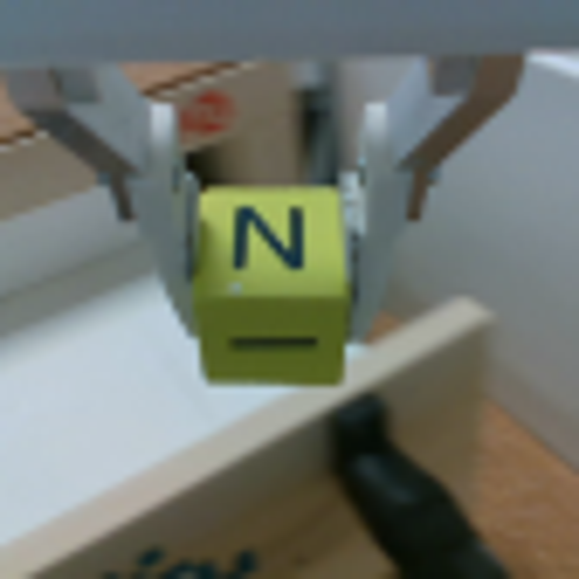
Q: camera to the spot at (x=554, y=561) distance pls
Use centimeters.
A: The camera is 37.8 cm from the spot at (x=554, y=561).
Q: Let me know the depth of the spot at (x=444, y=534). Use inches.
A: 9.1 in.
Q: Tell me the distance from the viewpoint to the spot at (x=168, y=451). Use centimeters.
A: Its depth is about 32.4 cm.
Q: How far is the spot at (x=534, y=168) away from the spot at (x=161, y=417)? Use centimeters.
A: Looks like 21.6 cm.
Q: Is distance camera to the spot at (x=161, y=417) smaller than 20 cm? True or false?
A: false
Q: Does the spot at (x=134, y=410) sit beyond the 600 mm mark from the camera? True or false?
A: false
